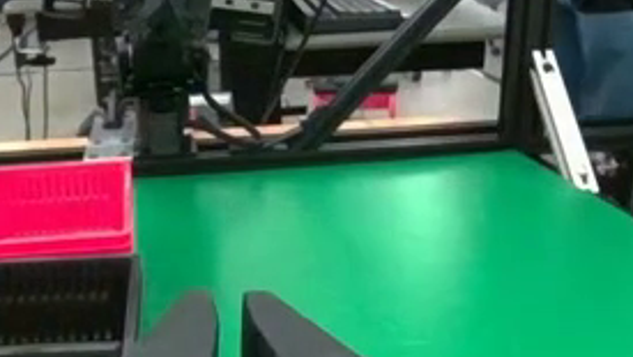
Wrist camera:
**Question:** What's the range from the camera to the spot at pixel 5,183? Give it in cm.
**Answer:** roughly 53.1 cm

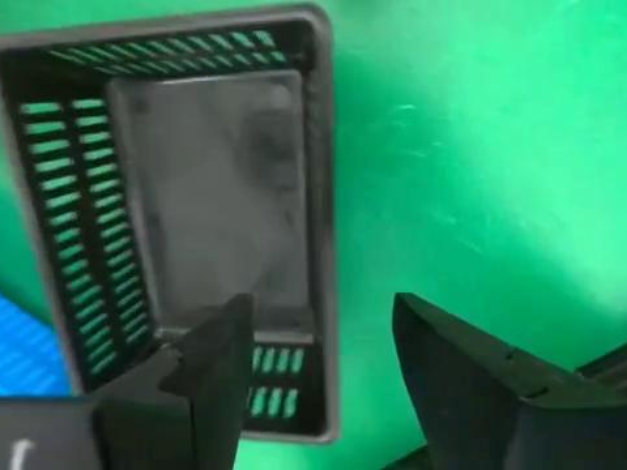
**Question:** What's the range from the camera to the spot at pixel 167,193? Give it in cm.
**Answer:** roughly 19.2 cm

